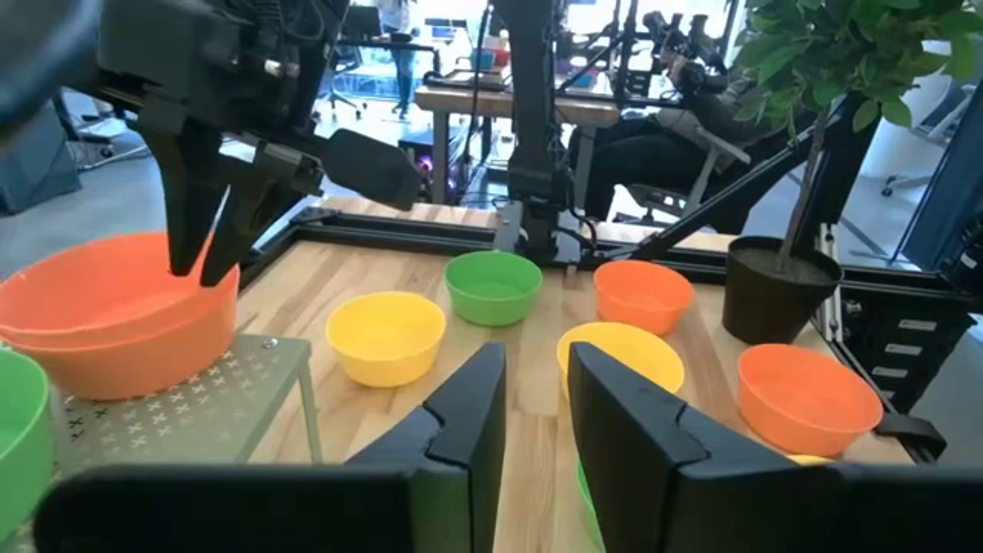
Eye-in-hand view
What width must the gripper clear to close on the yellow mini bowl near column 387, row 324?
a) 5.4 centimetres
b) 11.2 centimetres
b
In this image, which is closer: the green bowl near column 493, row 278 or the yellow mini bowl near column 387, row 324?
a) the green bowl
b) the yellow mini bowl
b
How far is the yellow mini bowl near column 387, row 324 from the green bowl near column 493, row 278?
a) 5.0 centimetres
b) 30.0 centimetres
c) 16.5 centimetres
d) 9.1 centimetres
c
